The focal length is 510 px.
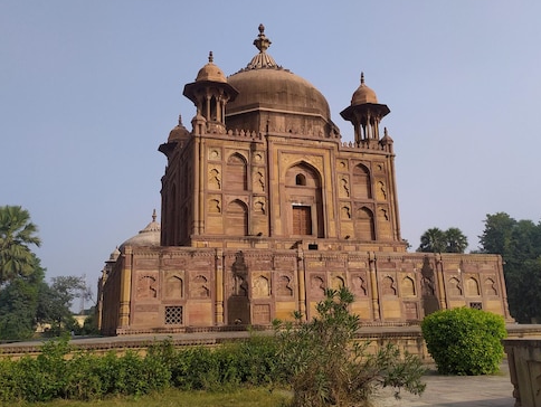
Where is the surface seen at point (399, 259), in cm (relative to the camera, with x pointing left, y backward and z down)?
(-624, -2480, 272)

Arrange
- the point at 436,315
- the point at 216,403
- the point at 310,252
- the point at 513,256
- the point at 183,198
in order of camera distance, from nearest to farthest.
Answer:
the point at 216,403 → the point at 436,315 → the point at 310,252 → the point at 183,198 → the point at 513,256

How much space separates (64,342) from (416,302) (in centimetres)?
1764

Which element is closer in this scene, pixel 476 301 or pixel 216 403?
pixel 216 403

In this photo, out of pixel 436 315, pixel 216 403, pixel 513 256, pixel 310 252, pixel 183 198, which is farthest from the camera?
pixel 513 256

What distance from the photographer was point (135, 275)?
2104cm

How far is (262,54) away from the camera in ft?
122

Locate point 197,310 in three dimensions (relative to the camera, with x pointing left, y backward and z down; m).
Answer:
(3.08, -21.60, 4.48)

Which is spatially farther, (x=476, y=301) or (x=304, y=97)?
(x=304, y=97)

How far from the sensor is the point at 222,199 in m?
26.4

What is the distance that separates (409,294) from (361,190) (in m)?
7.59

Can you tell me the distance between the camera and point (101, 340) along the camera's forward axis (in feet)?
49.6

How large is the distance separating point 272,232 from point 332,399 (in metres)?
19.3

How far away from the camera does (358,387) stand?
7507mm

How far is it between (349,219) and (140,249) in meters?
12.5

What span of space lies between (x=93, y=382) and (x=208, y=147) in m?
17.8

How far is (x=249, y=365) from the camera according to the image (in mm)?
11546

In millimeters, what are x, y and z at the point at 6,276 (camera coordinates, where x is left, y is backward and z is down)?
(17420, -33751, 4812)

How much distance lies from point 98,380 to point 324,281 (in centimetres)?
1423

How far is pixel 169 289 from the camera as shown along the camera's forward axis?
21487mm

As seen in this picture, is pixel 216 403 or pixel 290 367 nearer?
pixel 290 367

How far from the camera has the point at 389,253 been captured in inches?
975

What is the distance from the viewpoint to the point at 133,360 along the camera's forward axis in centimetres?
1095
